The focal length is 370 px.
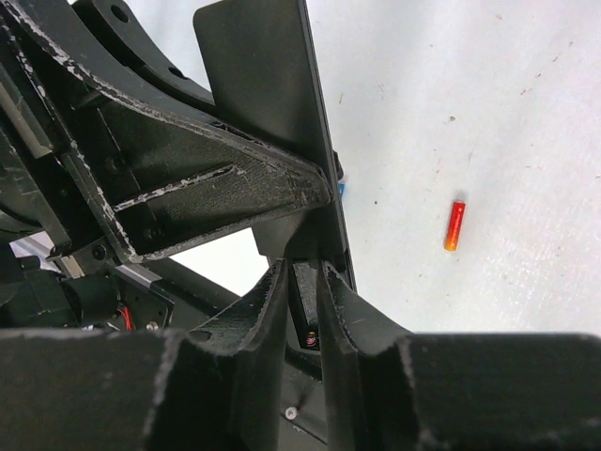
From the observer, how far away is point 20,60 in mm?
120

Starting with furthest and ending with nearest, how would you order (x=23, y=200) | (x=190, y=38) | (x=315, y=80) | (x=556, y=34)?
(x=190, y=38) > (x=556, y=34) > (x=23, y=200) > (x=315, y=80)

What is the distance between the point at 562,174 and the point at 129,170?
1.043 feet

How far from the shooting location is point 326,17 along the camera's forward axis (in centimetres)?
35.7

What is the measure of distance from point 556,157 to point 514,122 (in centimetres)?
4.4

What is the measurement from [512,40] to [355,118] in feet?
0.469

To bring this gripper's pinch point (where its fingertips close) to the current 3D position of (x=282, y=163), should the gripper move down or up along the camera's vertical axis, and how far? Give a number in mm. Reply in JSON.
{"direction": "up", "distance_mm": 40}

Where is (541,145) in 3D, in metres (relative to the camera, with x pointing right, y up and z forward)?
(0.195, 0.068, 0.299)

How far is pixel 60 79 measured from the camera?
0.419 ft

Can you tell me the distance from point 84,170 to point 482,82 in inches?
12.21

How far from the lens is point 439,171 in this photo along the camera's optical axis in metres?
0.330

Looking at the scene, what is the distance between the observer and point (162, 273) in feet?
1.561

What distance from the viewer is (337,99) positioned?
35.9 cm

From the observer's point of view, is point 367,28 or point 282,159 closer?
point 282,159

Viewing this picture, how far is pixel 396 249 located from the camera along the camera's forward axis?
0.350 meters

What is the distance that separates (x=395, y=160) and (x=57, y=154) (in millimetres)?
276

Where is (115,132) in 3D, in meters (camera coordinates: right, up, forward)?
(-0.074, 0.037, 0.142)

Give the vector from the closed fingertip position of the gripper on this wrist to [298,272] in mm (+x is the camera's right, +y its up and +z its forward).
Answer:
(-2, -2, 9)

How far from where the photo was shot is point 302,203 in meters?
0.134

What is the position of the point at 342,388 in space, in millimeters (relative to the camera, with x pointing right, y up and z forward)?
(7, -30, 67)

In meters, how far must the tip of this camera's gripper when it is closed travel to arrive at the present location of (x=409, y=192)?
0.221

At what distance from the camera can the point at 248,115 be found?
0.134 metres

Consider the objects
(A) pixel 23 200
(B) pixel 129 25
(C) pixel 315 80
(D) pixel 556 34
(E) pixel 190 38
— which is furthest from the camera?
(E) pixel 190 38

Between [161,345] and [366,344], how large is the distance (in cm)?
4.5

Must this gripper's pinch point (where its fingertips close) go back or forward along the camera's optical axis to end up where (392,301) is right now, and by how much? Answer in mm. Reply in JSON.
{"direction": "forward", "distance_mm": 206}

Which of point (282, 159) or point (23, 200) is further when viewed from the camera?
point (23, 200)
